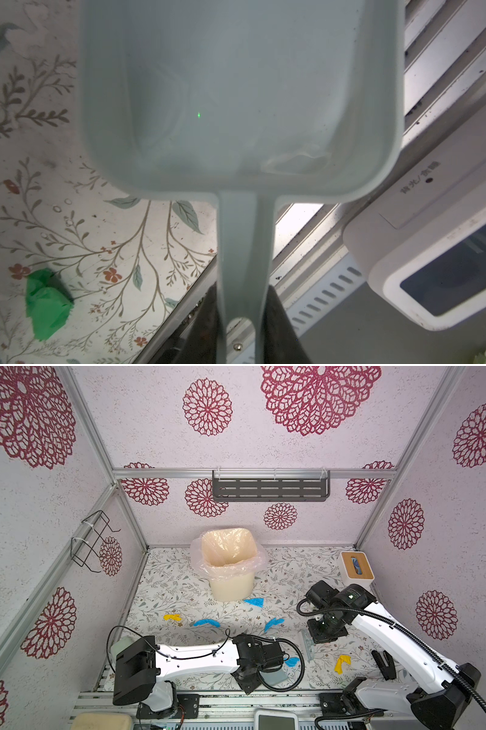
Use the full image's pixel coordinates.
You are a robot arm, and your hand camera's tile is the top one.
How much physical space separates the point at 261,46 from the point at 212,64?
1.05 inches

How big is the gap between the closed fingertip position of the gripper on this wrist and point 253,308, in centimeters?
1.7

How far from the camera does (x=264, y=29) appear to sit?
0.340ft

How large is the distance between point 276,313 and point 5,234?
22.0 centimetres

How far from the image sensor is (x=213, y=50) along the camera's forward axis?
0.103m

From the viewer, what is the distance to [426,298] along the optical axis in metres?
0.130

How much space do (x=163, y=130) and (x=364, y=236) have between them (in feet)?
0.481

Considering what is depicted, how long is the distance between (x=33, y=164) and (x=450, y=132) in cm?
28.4

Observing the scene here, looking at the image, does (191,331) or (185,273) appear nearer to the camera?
(191,331)

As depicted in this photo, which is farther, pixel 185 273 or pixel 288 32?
pixel 185 273

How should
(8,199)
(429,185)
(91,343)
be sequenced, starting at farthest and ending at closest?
(91,343) → (8,199) → (429,185)

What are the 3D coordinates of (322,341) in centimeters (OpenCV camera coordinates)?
(9.1, 17.0, 23.3)

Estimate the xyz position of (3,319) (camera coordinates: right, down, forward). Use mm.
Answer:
(-240, 130, 201)

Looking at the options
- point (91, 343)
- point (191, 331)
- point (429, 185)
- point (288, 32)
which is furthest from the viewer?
point (91, 343)

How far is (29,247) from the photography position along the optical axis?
0.166 m

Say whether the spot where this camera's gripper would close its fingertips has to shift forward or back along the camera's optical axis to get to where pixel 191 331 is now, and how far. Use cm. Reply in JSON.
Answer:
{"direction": "back", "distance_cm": 2.6}

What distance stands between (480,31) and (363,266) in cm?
14.5

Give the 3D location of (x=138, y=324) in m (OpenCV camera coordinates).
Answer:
(-0.107, 0.138, 0.210)

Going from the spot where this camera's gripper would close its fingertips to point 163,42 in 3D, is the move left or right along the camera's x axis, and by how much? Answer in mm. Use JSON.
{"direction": "left", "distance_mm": 36}

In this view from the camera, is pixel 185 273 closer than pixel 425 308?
No

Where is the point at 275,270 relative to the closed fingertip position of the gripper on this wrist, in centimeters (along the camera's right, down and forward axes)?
(3.1, 2.6, 9.4)

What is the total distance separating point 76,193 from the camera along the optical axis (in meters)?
0.148

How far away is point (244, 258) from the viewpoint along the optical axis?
7.8 centimetres

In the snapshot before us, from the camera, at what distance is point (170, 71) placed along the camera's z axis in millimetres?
101

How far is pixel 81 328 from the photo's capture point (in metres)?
0.210

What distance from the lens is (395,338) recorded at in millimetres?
236

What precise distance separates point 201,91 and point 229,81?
0.052 feet
